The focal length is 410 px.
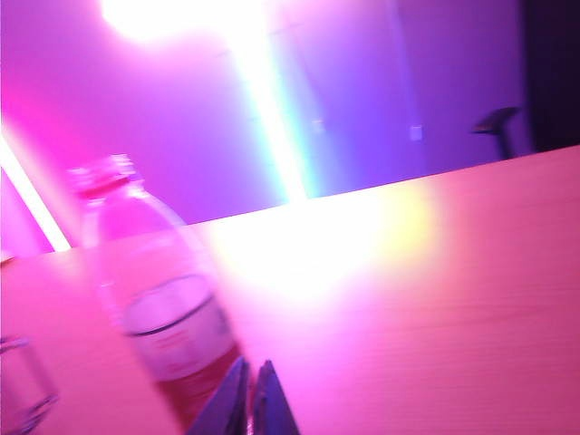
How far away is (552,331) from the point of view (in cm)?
32.2

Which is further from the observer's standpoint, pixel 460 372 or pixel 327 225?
pixel 327 225

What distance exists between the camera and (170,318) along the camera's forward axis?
245 millimetres

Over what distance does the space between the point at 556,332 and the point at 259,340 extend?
0.264 m

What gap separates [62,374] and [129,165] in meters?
1.912

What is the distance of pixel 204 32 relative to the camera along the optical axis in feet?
6.088

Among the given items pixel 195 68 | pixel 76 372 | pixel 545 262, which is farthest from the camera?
pixel 195 68

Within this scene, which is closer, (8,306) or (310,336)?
(310,336)

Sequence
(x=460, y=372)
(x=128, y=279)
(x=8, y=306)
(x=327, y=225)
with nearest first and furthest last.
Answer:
(x=128, y=279), (x=460, y=372), (x=327, y=225), (x=8, y=306)

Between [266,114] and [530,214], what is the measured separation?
1.574 m

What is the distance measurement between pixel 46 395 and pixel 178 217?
1929 millimetres

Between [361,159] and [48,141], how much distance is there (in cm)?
170.8

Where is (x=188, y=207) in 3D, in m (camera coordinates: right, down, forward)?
(-0.587, -0.045, 2.275)

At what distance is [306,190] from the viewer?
2058mm

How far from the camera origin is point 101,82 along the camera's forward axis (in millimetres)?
2051

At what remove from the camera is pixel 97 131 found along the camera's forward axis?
2180 millimetres

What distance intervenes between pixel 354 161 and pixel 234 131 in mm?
602

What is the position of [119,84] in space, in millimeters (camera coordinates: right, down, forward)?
(-864, -646, 2034)

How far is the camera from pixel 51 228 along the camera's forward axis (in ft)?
8.118

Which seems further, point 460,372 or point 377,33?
point 377,33

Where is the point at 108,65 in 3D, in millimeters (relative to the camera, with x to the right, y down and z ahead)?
(-905, -729, 2006)

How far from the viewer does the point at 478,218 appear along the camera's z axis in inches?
20.37

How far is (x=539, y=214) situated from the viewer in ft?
1.585
